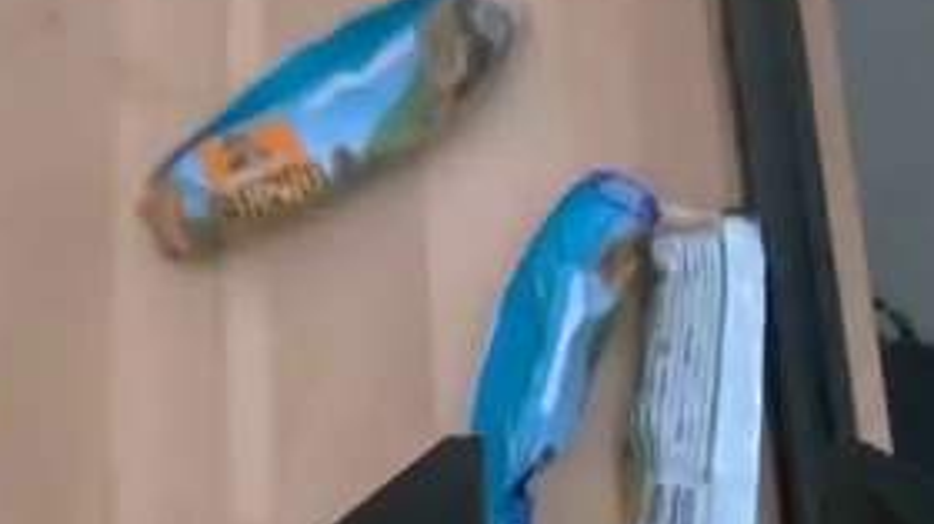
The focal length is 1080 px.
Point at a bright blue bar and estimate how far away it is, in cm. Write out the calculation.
Pixel: (555, 372)
Opposite edges: (484, 356), (584, 394)
Size in the image = √((584 - 484)² + (394 - 356)²) = 107 px
Actual size ≈ 3.0 cm
Depth = focal length × actual size / size in the image = 1080 × 3.0 / 107 = 30.3 cm
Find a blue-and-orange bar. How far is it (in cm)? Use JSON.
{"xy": [328, 105], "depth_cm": 31.8}
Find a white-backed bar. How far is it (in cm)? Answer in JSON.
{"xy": [688, 435], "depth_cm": 30.0}
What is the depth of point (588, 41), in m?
0.349
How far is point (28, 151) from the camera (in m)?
0.322
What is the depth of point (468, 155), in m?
0.337
